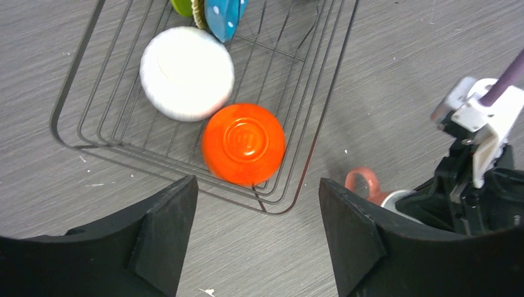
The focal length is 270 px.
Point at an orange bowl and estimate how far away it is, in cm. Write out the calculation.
Position in the image: (243, 143)
Edge pixels: (204, 130), (283, 157)
Span in pixels = √((283 − 204)² + (157 − 130)²) = 83 px
True span ≈ 10.1 cm
Distance from the camera = focal length × true span ÷ span in pixels = 270 × 10.1 ÷ 83 = 32.9 cm
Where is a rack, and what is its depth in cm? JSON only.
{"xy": [74, 93], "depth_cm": 35.6}
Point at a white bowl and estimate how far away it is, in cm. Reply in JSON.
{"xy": [186, 73], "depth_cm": 29.1}
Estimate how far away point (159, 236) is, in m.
0.096
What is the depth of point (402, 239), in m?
0.064
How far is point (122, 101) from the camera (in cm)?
36.4
